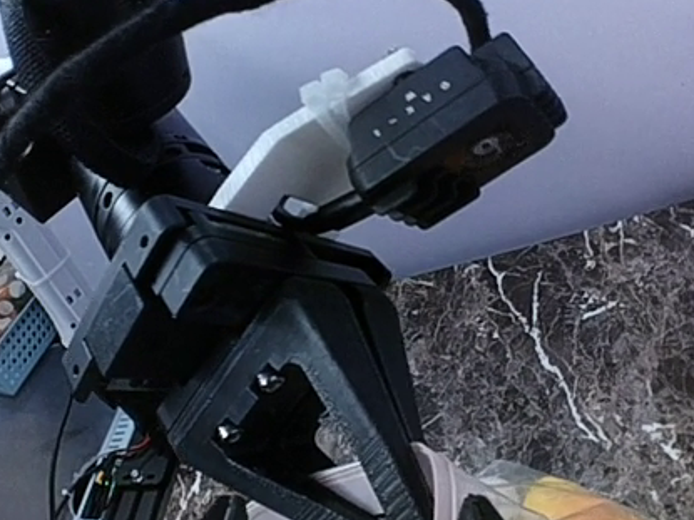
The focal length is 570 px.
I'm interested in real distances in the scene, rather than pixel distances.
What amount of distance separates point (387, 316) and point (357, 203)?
0.035 m

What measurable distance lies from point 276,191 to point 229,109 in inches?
20.06

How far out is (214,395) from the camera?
0.492 feet

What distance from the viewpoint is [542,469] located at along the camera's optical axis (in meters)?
0.427

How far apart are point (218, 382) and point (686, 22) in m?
0.625

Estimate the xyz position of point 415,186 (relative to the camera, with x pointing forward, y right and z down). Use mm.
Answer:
(139, 17, -18)

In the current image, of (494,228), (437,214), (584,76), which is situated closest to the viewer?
(437,214)

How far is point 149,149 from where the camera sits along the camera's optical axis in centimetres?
18.4

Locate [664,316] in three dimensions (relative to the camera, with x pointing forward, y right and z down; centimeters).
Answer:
(48.8, 30.2, 5.7)

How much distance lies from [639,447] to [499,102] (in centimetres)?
39.3

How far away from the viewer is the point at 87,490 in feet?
1.920

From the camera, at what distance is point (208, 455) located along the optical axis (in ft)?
0.496

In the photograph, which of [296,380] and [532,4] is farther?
[532,4]

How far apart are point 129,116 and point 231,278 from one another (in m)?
0.078

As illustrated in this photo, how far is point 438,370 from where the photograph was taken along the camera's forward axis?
55.5 cm

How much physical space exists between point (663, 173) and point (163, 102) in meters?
0.640

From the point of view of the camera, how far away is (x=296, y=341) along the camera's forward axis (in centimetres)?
13.9

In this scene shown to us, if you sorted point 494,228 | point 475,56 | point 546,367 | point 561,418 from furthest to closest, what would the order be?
point 494,228
point 546,367
point 561,418
point 475,56

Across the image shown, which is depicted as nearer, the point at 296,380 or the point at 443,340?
the point at 296,380

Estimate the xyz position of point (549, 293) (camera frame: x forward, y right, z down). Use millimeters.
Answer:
(576, 212, 36)

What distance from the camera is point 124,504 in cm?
55.3

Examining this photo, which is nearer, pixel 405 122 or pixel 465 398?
pixel 405 122

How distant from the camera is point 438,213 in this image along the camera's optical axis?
15.4 cm
